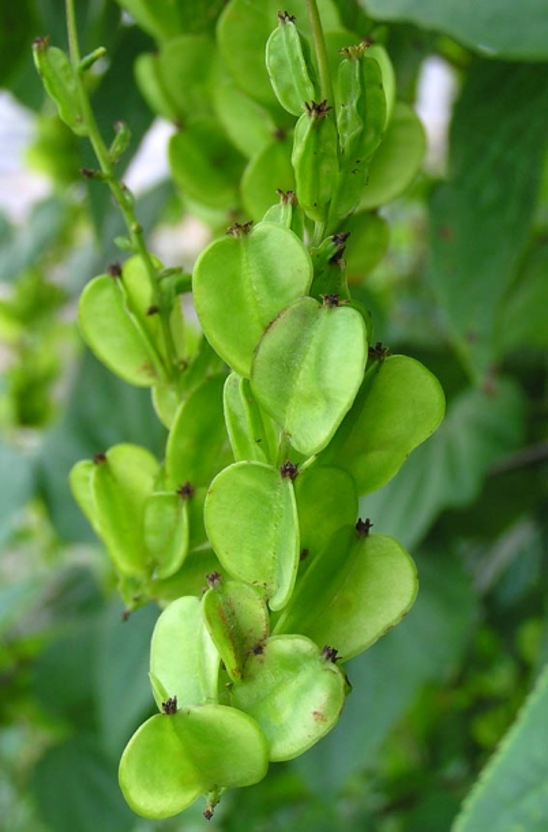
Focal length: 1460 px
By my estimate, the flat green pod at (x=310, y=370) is 7.4 inches from the camera.
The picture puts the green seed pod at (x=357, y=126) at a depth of 7.7 inches.
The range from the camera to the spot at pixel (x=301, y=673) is 7.3 inches.
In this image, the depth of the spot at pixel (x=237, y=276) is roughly 7.6 inches.
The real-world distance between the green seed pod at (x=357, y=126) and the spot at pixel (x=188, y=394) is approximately 1.8 inches.
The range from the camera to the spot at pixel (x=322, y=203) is 7.7 inches.
